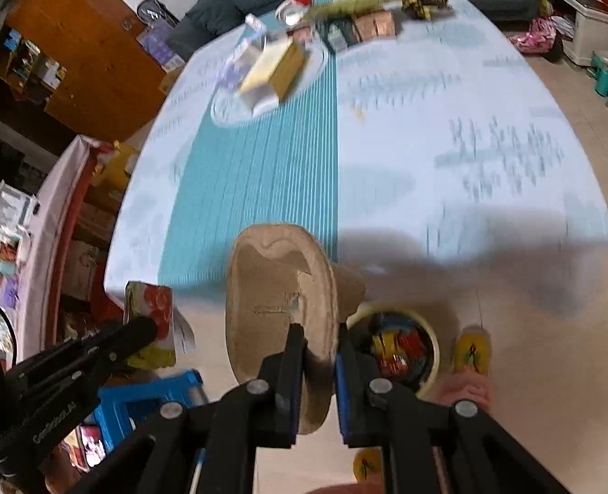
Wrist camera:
I'm wondering how far the cup tray at column 270, row 291 is from the surface at column 271, row 188. Report lengths in centimetres.
Answer: 14.8 centimetres
Please determine whether the surface at column 469, row 137 is closer to the camera than the cup tray at column 270, row 291. Yes or no?
Answer: no
Where along the depth axis is the surface at column 191, row 226, counting from the camera in centimetres?
Answer: 31.6 centimetres
What is the distance between the camera and the surface at column 347, row 81 in centimetres?
Answer: 29.1 centimetres
